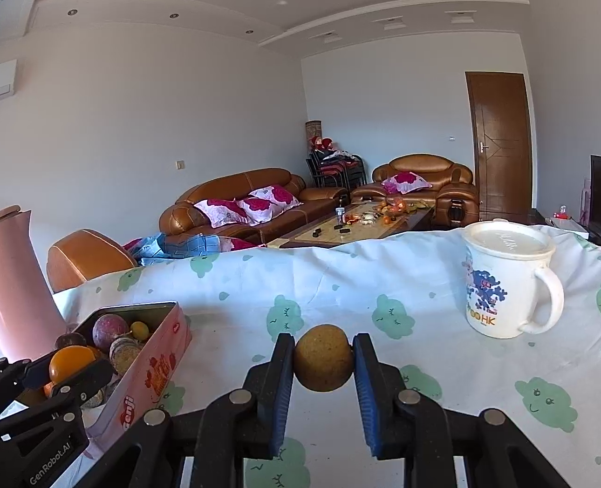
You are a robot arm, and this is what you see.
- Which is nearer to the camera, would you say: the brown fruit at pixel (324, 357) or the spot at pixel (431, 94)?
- The brown fruit at pixel (324, 357).
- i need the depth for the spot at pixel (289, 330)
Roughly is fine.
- 31 centimeters.
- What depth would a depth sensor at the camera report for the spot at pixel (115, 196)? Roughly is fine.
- 220 centimeters.
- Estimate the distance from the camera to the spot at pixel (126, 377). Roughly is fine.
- 18 centimeters.
